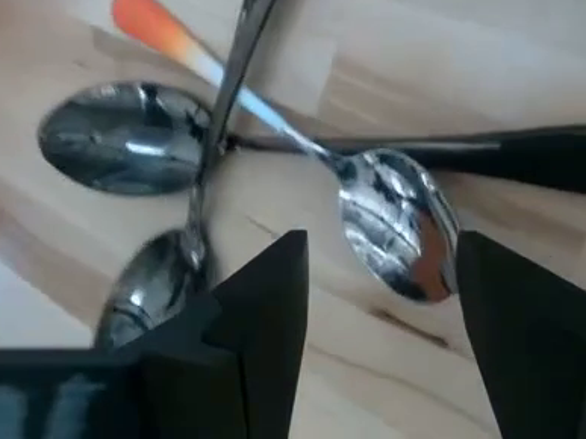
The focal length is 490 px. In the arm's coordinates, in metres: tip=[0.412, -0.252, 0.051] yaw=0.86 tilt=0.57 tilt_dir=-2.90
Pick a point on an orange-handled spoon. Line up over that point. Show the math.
Orange-handled spoon: pixel (400, 221)
Going straight down, the gripper lands at: (427, 231)
Error right in the image ≈ -0.008 m
Error up in the image ≈ 0.003 m
Image right, in the arm's axes = (cos(yaw), sin(yaw)) = (cos(0.86), sin(0.86)) = (0.652, 0.758)
Image up, in the arm's axes = (-sin(yaw), cos(yaw)) = (-0.758, 0.652)
Move = error right × image right + error up × image up = -0.008 × (0.652, 0.758) + 0.003 × (-0.758, 0.652) = (-0.007, -0.004) m
Target = tip + move = (0.412, -0.252) + (-0.007, -0.004) = (0.405, -0.256) m
Distance to move = √((-0.007)² + (-0.004)²) = 0.008 m
Lined up before moving (within 0.02 m)? 0.008 < 0.02, so yes
